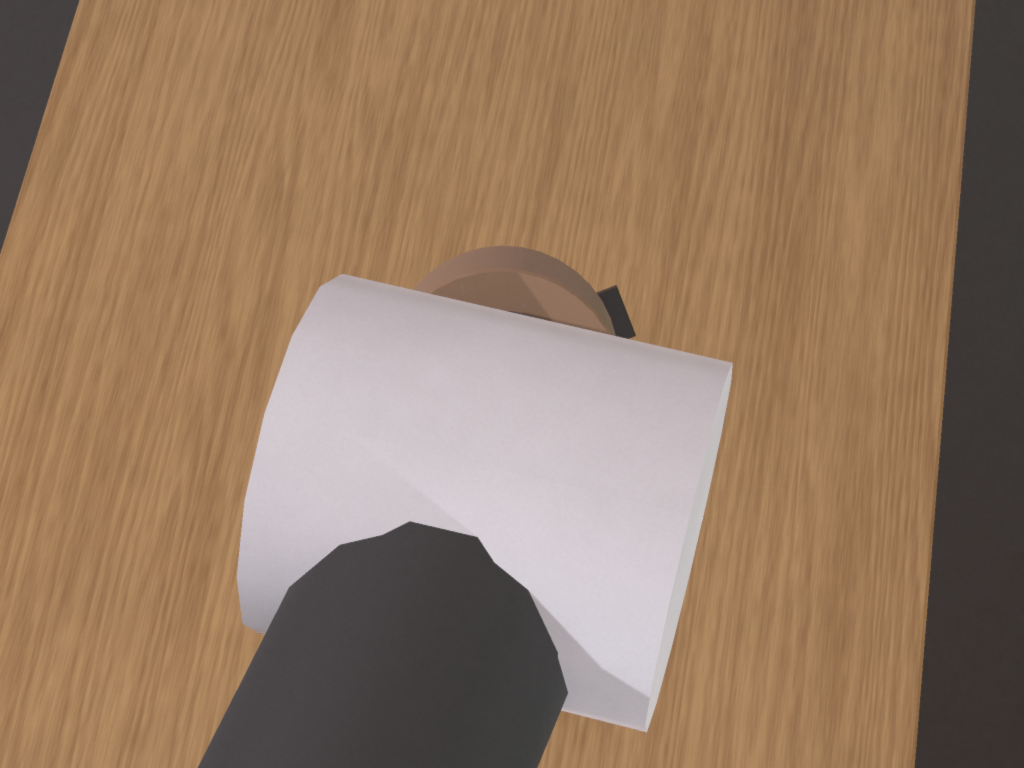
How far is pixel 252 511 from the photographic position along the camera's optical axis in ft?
1.639

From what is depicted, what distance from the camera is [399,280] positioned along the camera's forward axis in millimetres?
1209

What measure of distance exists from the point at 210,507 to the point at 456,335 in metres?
0.657

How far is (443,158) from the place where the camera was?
1245mm

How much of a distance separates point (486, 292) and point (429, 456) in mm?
193

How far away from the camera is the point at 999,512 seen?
204.9 cm

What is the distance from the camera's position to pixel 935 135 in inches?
49.03

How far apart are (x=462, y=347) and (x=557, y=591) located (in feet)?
0.213

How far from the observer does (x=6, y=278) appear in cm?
121.5

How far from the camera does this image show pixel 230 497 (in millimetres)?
1150

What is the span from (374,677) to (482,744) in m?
0.029

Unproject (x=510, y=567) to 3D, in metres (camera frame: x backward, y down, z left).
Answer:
(-0.490, 0.043, 0.000)

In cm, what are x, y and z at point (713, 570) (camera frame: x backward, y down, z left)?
(-112.5, 10.0, -10.8)

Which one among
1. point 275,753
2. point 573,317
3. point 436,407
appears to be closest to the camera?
point 275,753

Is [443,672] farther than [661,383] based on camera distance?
No

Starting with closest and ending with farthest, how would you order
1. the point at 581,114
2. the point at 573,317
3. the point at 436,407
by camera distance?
the point at 436,407
the point at 573,317
the point at 581,114

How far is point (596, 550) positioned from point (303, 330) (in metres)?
0.090

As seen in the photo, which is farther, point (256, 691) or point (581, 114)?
point (581, 114)

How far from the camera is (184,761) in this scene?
1.084 metres

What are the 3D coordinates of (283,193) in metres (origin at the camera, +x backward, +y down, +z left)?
(-1.237, -0.112, 0.135)

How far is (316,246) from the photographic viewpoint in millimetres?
1220

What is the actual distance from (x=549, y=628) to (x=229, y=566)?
659 millimetres
